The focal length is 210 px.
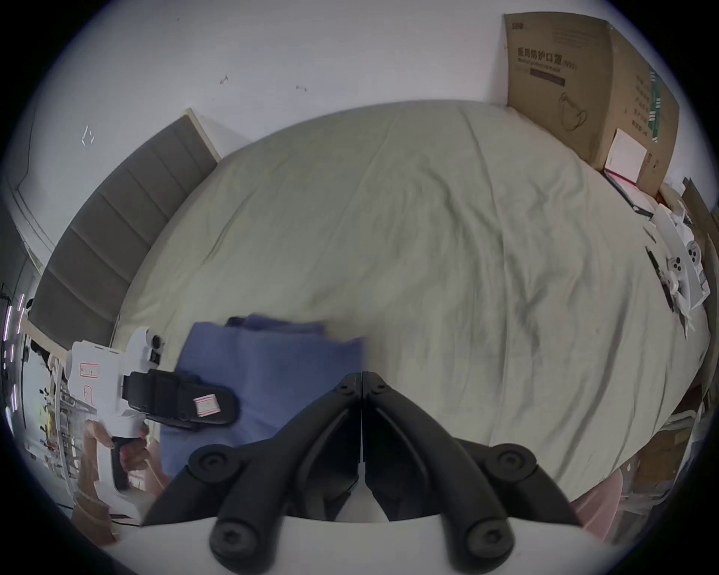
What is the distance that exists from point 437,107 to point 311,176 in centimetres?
57.7

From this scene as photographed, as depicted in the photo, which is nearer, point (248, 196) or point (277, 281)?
point (277, 281)

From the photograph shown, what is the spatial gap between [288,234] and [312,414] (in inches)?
11.19

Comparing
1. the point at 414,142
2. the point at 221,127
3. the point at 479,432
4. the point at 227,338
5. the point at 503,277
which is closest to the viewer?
the point at 479,432

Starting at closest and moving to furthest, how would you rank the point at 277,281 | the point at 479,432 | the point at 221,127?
the point at 479,432 < the point at 277,281 < the point at 221,127

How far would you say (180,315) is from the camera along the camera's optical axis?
27.9cm

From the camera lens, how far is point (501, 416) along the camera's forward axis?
132 millimetres

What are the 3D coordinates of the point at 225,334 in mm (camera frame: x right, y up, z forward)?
(-164, -57, 224)

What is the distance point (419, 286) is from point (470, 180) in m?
0.219

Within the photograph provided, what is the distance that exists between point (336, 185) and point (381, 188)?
86 millimetres

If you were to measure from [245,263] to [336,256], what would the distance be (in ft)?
0.501

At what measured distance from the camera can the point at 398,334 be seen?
19.3cm

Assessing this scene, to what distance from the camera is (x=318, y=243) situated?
0.913 feet

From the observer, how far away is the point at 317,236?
287mm

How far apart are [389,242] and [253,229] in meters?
0.247

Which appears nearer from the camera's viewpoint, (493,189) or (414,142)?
(493,189)

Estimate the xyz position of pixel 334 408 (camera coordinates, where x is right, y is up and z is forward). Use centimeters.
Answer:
(-0.9, -4.5, 7.1)

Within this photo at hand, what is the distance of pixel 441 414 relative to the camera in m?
0.147

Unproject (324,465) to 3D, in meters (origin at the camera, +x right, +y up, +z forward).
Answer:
(-0.011, -0.057, 0.052)

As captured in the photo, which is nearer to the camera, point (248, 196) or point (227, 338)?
point (227, 338)

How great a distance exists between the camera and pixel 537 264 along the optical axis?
190mm

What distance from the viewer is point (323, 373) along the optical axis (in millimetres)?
173

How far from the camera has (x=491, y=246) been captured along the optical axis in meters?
0.216
